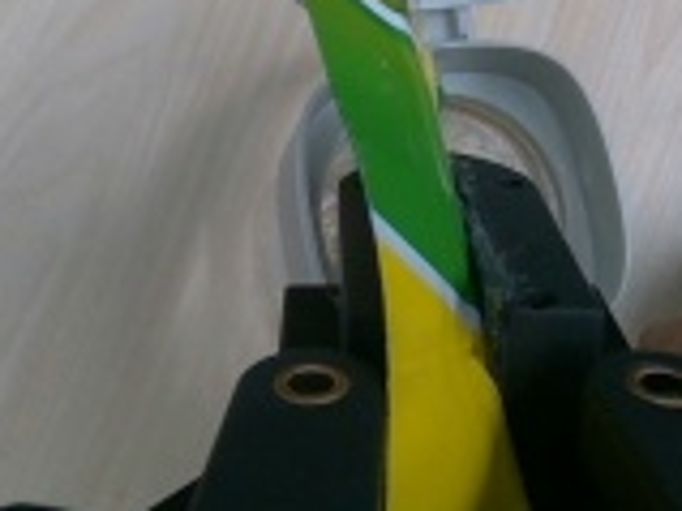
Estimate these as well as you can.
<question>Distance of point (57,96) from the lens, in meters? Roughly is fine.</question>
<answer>0.30</answer>
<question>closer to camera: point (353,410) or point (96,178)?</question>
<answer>point (353,410)</answer>
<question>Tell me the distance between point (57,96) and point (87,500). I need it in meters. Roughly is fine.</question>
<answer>0.13</answer>
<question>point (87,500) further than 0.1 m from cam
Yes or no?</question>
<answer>Yes.</answer>
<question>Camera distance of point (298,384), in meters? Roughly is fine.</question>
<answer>0.08</answer>
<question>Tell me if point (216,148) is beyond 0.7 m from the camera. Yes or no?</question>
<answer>No.</answer>
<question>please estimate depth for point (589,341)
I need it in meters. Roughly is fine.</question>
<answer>0.08</answer>
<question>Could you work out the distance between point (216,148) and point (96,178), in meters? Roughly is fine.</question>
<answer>0.04</answer>
